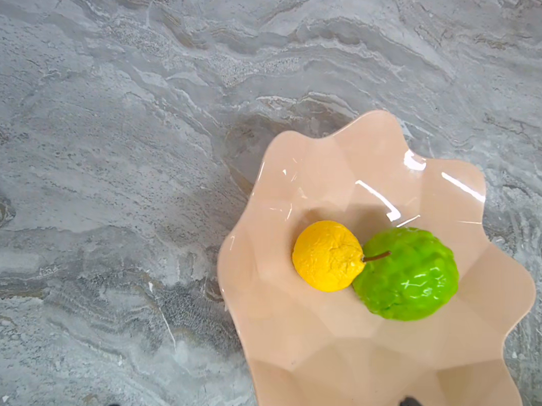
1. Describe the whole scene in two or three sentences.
A glossy peach-coloured dish with a scalloped edge sits on a grey, marble-patterned surface. Inside it are a small yellow fruit-like object with a brown stem and a larger, bumpy bright green one, side by side. The left part of the surface is mostly bare.
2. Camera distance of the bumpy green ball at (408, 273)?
24.6 centimetres
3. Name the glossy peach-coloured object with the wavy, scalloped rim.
A shallow bowl or dish
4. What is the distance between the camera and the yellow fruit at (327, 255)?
24.8 centimetres
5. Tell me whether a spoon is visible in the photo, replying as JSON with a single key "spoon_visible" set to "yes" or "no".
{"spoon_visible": "no"}
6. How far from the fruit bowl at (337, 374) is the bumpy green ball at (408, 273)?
9.3 centimetres
